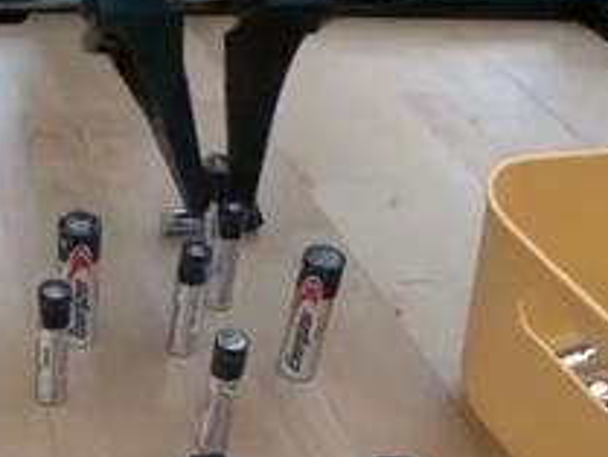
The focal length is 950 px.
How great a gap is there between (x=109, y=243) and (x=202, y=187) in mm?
55

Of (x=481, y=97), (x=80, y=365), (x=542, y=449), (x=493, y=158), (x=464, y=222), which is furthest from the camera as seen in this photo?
(x=481, y=97)

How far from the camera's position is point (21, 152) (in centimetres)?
42.2

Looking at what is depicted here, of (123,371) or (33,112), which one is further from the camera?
(33,112)

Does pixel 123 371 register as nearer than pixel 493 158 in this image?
Yes

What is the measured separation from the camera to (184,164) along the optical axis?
0.339 m

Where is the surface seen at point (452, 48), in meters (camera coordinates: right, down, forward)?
(0.092, -0.113, 0.625)

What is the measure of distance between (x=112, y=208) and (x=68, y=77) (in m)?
0.126

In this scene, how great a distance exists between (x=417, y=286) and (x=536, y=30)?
0.351 meters

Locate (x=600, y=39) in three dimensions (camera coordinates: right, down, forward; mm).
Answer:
(203, -129, 688)

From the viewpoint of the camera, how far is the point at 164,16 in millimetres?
325

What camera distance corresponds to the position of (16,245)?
362mm

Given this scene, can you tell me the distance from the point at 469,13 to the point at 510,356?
425 mm

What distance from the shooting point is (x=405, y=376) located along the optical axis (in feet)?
1.119

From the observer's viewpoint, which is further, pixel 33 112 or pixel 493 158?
pixel 493 158

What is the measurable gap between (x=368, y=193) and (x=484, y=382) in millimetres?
154

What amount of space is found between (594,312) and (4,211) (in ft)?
0.778

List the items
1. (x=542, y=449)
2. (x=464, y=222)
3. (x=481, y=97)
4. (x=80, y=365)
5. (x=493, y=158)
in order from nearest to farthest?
(x=542, y=449) < (x=80, y=365) < (x=464, y=222) < (x=493, y=158) < (x=481, y=97)

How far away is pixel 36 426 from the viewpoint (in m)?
0.284

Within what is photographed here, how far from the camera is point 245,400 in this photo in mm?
314

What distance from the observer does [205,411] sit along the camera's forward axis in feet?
0.935

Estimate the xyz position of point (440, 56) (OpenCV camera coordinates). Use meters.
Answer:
(0.083, -0.105, 0.611)

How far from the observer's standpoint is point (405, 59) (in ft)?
1.959
